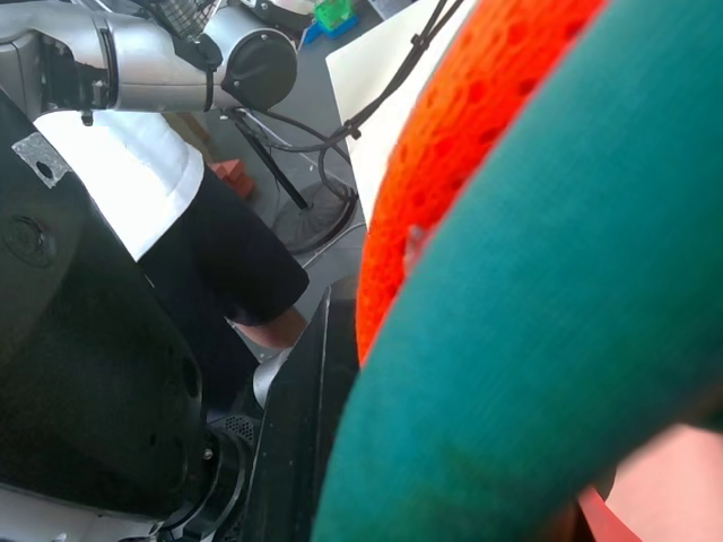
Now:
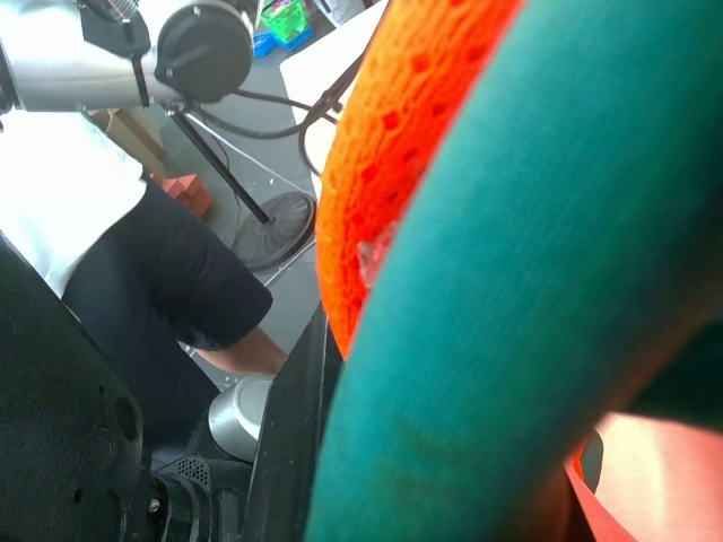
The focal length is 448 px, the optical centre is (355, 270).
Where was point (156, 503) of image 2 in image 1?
[209, 452]
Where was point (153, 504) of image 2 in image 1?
[207, 452]
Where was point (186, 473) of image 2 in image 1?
[233, 429]
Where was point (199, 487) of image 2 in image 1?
[244, 441]
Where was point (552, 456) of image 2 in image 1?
on the gripper
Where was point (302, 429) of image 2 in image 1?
on the gripper
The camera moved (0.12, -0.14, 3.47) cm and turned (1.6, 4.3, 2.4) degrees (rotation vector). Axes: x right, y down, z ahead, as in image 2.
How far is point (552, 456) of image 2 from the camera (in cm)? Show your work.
Match in image 1: it moves with the camera, so can't triangulate
Depth ≈ 5.8 cm
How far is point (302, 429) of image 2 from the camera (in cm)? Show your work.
Match in image 1: it moves with the camera, so can't triangulate
Depth ≈ 6.6 cm
